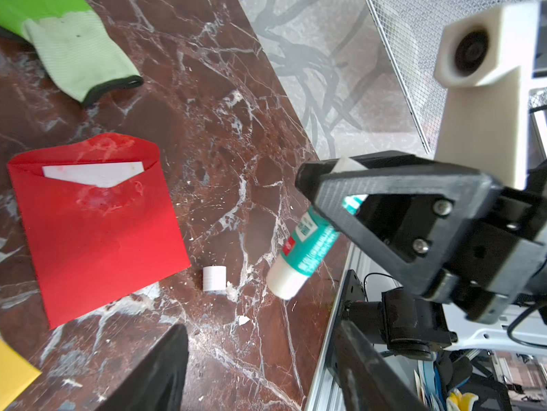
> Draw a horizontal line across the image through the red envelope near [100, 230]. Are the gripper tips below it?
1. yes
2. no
1
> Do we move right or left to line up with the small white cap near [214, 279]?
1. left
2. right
1
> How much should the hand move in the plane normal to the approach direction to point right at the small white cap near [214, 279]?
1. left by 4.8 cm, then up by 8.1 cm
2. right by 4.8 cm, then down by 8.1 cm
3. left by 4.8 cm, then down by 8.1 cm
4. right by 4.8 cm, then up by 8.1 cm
3
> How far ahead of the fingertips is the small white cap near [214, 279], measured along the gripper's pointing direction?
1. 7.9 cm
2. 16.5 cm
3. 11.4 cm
3
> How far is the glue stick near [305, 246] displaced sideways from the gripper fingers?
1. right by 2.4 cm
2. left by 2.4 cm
1
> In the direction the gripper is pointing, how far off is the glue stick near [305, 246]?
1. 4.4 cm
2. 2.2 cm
1
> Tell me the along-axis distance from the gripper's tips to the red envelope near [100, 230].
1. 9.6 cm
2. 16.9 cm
1
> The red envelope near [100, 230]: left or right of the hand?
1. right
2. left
2
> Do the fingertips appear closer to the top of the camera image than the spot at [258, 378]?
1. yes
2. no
1
